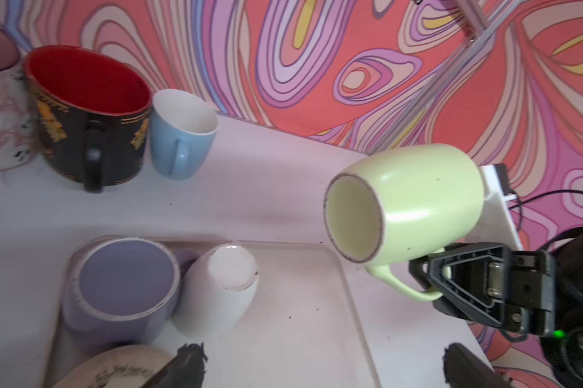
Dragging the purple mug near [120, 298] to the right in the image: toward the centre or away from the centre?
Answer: Toward the centre.
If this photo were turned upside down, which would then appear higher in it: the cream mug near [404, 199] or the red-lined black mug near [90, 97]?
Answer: The cream mug.
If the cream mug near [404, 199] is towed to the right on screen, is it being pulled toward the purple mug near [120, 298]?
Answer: No.
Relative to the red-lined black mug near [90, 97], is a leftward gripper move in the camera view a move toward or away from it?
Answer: Toward.
